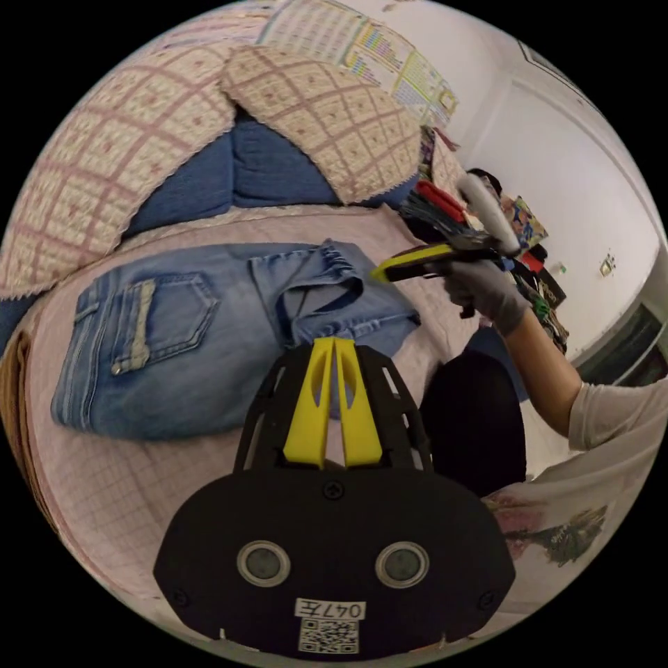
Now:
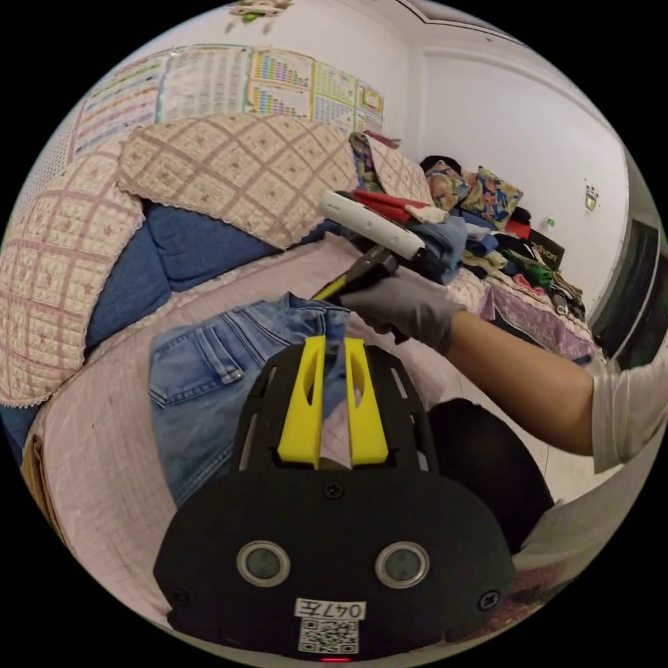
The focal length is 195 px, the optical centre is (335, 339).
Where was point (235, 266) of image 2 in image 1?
[300, 203]
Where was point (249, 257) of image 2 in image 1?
[315, 199]
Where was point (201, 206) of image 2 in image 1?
[295, 137]
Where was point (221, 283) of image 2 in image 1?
[287, 213]
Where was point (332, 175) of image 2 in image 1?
[400, 156]
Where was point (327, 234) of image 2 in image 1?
[384, 205]
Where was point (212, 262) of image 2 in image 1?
[284, 191]
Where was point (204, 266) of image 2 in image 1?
[276, 191]
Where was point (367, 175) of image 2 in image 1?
[423, 167]
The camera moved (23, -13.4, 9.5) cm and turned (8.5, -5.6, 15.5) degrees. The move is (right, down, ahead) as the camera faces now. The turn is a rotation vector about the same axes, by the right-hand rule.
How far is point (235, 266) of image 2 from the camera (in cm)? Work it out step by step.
In image 1: (300, 203)
Lens distortion: too large to triangulate
Depth by eye ~ 81.4 cm
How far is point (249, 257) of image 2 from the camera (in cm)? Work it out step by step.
In image 1: (315, 199)
Lens distortion: too large to triangulate
Depth by eye ~ 82.7 cm
